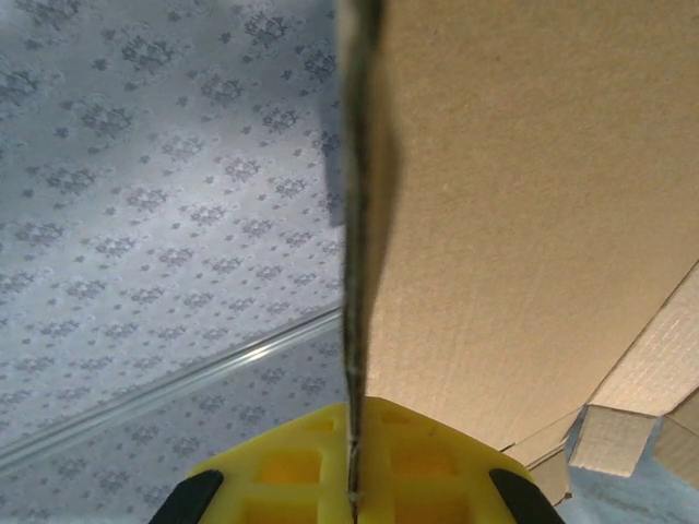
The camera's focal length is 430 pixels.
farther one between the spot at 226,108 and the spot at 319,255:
The spot at 319,255
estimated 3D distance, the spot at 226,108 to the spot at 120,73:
0.118 meters
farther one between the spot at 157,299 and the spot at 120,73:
The spot at 157,299
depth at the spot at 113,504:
0.731 meters
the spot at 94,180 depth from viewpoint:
0.505 meters
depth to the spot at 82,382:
0.739 meters
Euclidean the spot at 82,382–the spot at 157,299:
0.223 meters
